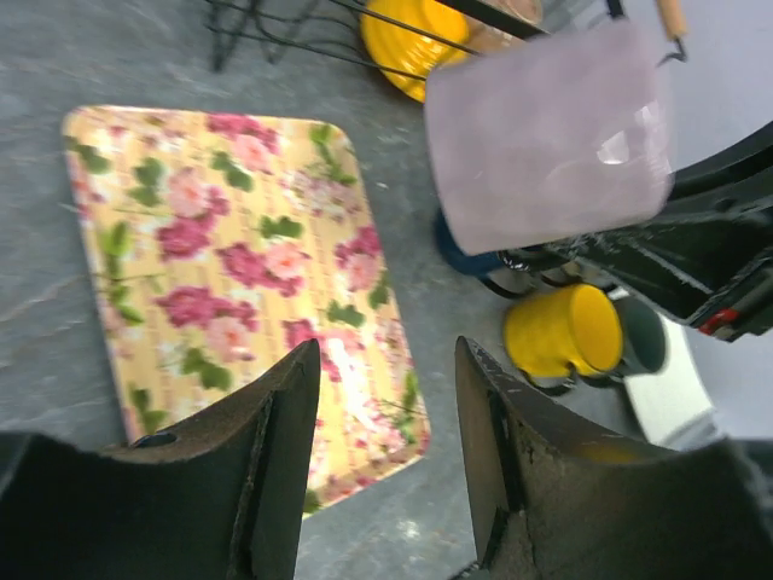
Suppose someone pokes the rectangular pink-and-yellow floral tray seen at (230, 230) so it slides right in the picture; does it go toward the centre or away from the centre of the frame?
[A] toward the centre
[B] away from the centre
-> A
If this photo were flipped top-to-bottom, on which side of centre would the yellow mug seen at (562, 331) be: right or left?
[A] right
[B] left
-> A
